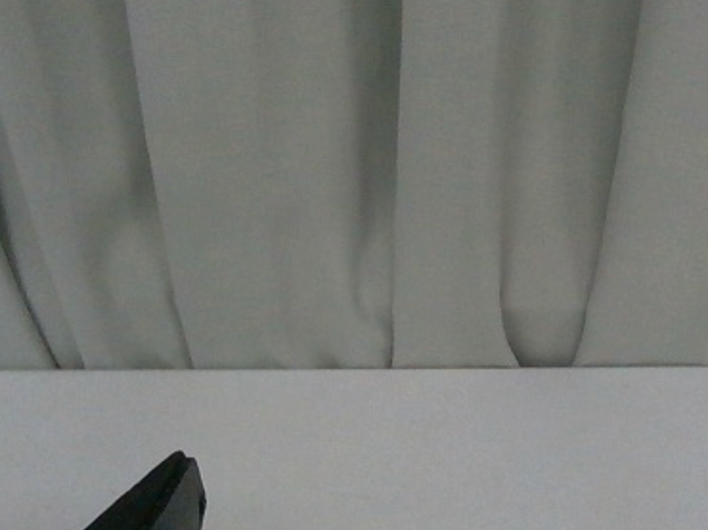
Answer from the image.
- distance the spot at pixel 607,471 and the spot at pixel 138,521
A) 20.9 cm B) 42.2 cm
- B
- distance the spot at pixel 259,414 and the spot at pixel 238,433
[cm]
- 2.2 cm
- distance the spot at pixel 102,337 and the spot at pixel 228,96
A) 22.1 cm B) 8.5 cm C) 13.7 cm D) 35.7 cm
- A
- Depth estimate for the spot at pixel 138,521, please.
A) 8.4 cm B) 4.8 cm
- A
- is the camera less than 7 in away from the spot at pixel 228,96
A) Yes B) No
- B
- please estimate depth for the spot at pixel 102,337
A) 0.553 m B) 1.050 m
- A
